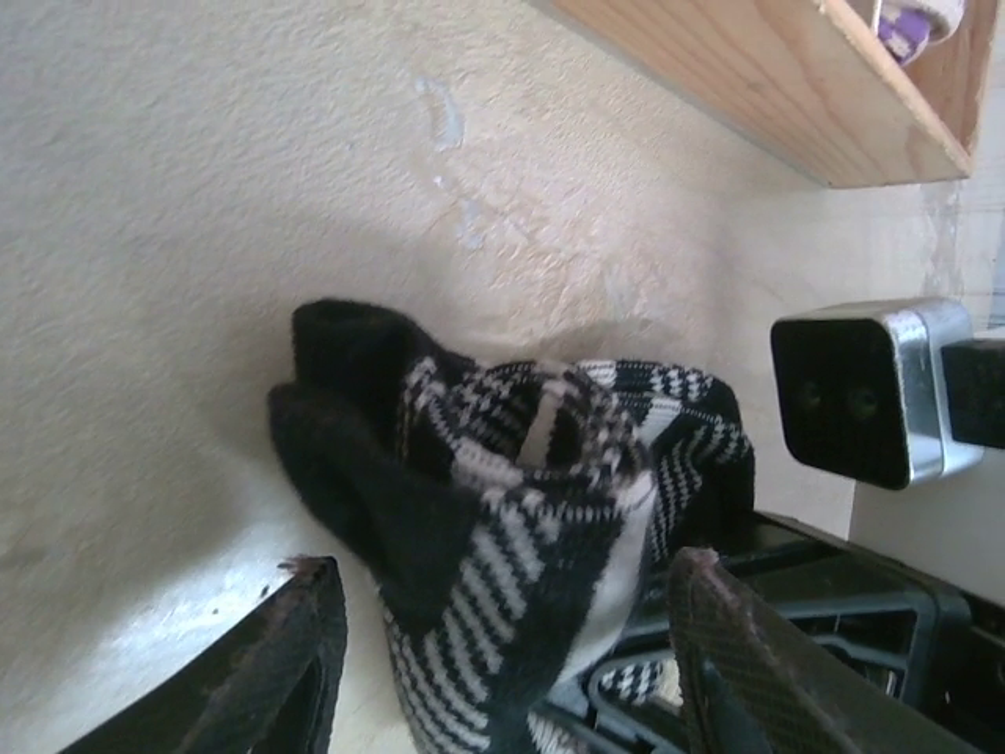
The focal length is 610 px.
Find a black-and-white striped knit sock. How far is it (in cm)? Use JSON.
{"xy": [490, 490], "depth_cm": 7.9}
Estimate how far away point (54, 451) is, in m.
0.088
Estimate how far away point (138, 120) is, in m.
0.090
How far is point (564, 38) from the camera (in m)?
0.144
